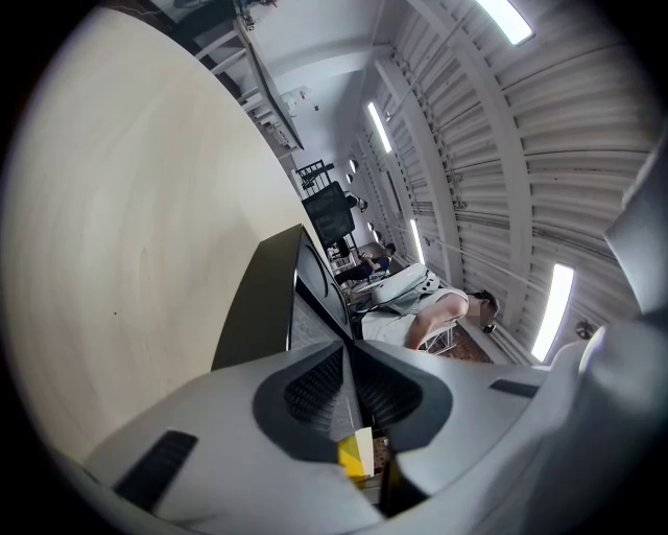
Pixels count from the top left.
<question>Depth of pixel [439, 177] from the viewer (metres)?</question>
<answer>2.3 metres</answer>
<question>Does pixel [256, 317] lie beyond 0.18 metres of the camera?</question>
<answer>no</answer>
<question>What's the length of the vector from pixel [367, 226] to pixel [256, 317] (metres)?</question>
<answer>4.5 metres</answer>
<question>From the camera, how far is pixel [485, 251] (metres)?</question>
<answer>2.1 metres</answer>
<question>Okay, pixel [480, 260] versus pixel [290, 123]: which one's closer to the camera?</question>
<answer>pixel [290, 123]</answer>
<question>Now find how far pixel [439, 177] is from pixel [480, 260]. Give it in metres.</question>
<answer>1.6 metres</answer>
